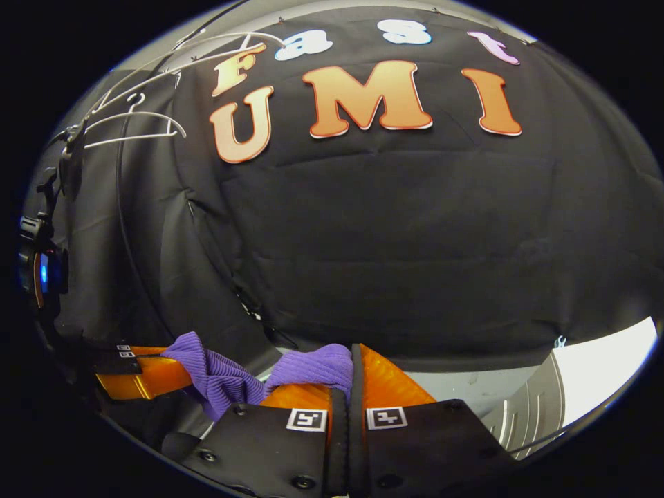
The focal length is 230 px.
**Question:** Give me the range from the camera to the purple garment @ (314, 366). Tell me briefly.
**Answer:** 10.0 centimeters.

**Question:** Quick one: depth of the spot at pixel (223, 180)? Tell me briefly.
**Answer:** Roughly 78.4 centimeters from the viewpoint.

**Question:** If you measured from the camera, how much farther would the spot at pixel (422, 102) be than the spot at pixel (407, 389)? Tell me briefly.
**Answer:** Close to 42.2 centimeters.

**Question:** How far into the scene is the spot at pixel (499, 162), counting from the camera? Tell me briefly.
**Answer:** Looks like 50.6 centimeters.

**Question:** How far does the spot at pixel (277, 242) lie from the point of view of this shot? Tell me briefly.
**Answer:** I'd say 79.9 centimeters.

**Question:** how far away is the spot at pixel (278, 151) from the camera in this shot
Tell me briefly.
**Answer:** It's about 66.7 centimeters away.

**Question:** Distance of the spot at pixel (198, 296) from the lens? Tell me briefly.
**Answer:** The depth is 80.7 centimeters.

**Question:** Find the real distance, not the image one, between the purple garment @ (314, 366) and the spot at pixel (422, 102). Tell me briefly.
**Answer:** 76.6 centimeters

